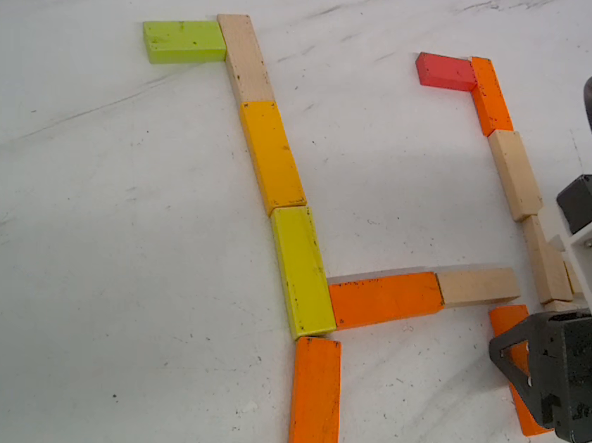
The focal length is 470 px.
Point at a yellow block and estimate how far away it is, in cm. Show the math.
Pixel: (291, 219)
Endpoints: (289, 206), (315, 334)
Apparent span = √((315 − 289)² + (334 − 206)²) = 131 px
True span ≈ 8.8 cm
Distance from the camera = focal length × true span / apparent span = 470 × 8.8 / 131 = 31.6 cm
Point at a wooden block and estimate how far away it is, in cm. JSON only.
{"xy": [249, 75], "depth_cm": 38.7}
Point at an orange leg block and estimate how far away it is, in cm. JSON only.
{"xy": [315, 409], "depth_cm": 29.6}
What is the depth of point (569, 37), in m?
0.616
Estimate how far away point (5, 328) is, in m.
0.268
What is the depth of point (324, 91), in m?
0.428
